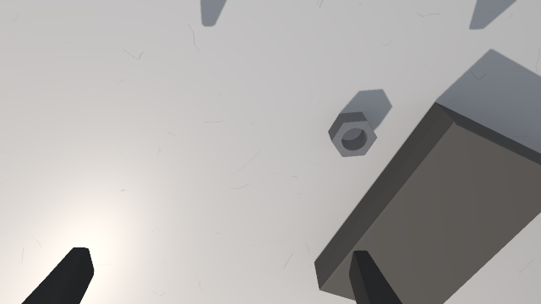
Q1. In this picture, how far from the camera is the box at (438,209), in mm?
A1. ~196 mm

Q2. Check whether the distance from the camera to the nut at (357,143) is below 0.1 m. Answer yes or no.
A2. no

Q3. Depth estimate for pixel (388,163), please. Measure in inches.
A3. ~8.2 in

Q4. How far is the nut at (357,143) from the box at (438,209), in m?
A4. ~0.054 m

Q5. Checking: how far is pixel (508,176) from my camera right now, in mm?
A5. ~187 mm

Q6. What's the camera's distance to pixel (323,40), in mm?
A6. ~171 mm

